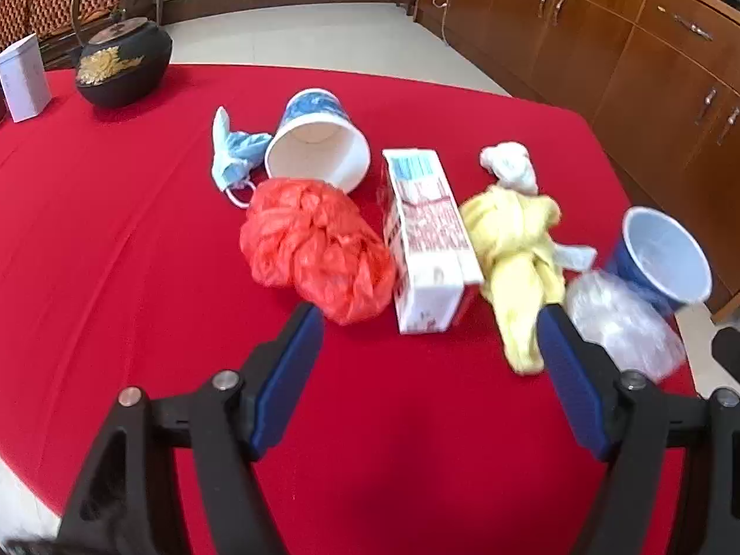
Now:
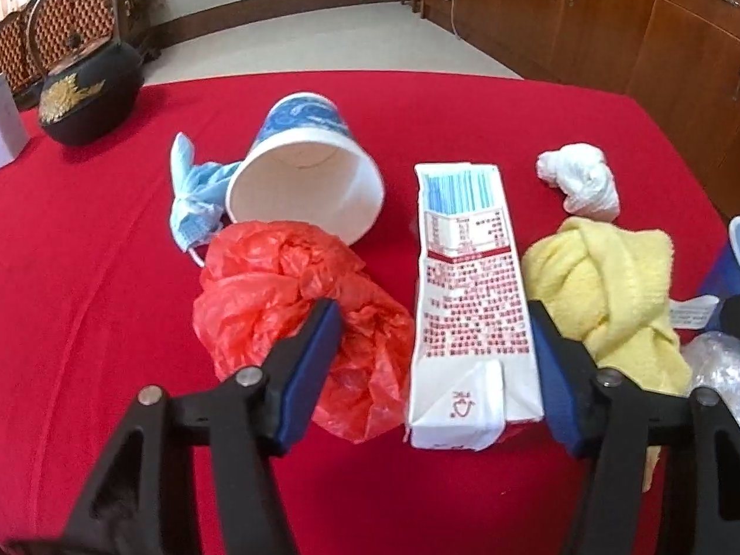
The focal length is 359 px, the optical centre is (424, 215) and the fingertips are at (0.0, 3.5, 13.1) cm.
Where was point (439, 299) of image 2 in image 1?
[412, 225]
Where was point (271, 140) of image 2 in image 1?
[298, 119]
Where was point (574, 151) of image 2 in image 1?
[506, 147]
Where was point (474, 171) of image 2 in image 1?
[421, 155]
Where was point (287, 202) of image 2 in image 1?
[303, 163]
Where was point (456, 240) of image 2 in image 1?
[415, 194]
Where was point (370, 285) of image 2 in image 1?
[359, 220]
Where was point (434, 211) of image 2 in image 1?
[399, 177]
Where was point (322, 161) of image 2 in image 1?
[324, 140]
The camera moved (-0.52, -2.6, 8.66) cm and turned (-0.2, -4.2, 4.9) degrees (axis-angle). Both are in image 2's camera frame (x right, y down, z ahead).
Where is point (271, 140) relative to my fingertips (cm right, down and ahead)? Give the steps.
In image 1: (298, 119)
Lens distortion: small
With the camera's turn undone = (298, 119) rotated by (0.2, 4.2, -4.9) degrees = (319, 130)
Shift in x = 319 - 271 = 48 px
Pixels from centre = 319 - 424 = -105 px
Depth = (focal length · move right - pixels from centre · move ahead) / shift = (359 · (-0.52) - (-105) · 8.66) / 48 = (-186.68 - (-909.3)) / 48 = 722.62 / 48 = 15.1 cm
Right of the camera ≈ -6.9 cm
Down from the camera ≈ -3.4 cm
Offset = (right, down, depth) - fingertips = (-6.9, -3.4, 15.1) - (0.0, 3.5, 13.1) = (-6.9, -6.9, 2.0) cm
Between the fingers? no
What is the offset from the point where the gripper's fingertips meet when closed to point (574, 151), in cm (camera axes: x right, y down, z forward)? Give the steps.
In image 1: (506, 147)
Lens distortion: too large to triangulate
Depth by eye ≈ 20.1 cm
Right of the camera ≈ 9.1 cm
Down from the camera ≈ -3.9 cm
Offset = (right, down, depth) - fingertips = (9.1, -3.9, 20.1) - (0.0, 3.5, 13.1) = (9.1, -7.4, 7.0) cm
Between the fingers? no
